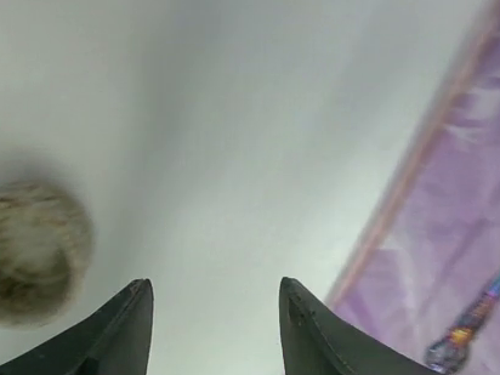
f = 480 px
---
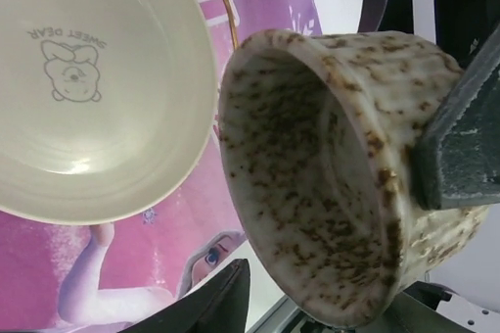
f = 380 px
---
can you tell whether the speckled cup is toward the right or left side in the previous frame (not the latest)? Left
